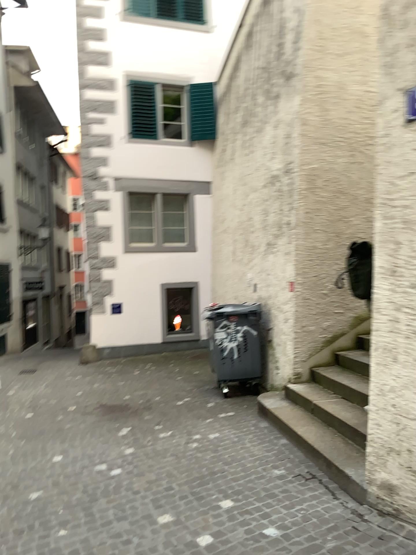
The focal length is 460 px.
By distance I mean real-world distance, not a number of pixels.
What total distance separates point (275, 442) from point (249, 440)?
0.27 meters

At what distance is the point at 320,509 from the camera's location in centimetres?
322

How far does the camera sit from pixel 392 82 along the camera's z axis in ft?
10.2

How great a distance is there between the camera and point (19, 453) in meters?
4.94

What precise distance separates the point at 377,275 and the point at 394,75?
135cm

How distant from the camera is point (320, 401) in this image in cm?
489

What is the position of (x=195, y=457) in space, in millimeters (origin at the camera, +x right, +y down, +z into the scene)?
(-131, 1719, 4363)

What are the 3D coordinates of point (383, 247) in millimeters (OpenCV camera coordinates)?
(1181, -194, 3115)

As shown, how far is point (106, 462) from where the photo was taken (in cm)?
447

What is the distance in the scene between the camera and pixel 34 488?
4.05 metres

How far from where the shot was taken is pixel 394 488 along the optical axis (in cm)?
297

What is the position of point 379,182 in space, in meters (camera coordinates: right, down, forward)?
(1.16, -0.64, 3.14)

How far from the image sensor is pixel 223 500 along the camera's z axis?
348 cm

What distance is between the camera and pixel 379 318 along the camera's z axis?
315 centimetres

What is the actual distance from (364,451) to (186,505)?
149 cm
